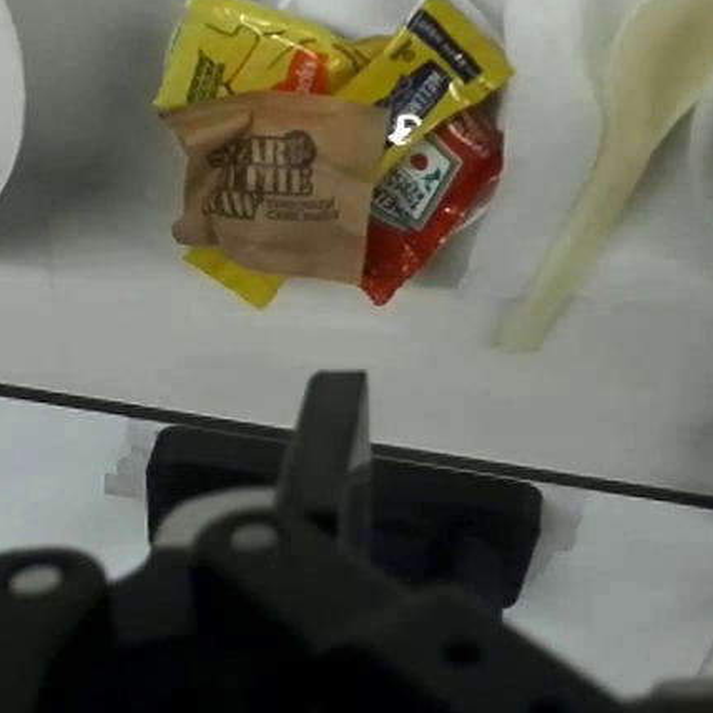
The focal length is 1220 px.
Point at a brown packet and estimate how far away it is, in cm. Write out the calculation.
Location: (283, 147)
Edge pixels: (259, 270), (279, 92)
Span in the image = √((279 − 259)² + (270 − 92)²) = 179 px
Actual span ≈ 4.4 cm
Depth = focal length × actual span / span in the image = 1220 × 4.4 / 179 = 30.0 cm
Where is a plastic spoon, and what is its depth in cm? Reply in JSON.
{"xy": [682, 27], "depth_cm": 29.6}
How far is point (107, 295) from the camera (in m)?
0.376
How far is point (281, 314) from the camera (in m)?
0.377
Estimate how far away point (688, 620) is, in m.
0.464
